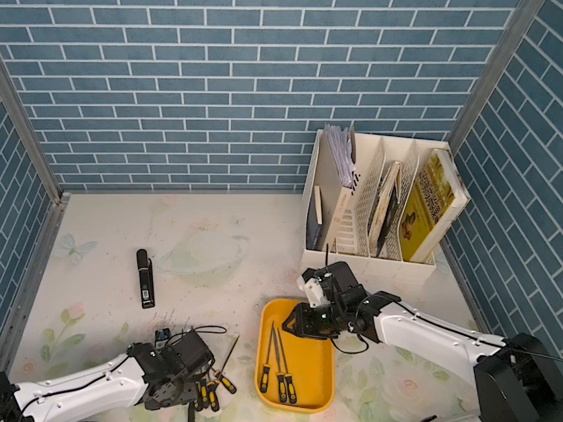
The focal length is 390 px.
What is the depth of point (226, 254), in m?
1.087
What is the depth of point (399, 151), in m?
1.007
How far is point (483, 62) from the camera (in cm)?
95.0
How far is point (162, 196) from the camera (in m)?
1.230
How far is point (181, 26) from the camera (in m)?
0.877
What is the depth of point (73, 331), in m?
0.940
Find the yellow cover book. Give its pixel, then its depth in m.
(440, 199), 0.901 m
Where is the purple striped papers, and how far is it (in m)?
(341, 139), 0.936 m
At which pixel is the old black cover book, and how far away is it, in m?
(381, 227), 1.035 m
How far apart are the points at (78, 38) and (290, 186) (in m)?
0.728
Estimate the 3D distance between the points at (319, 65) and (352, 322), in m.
0.627
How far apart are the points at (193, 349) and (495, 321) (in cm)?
78.7
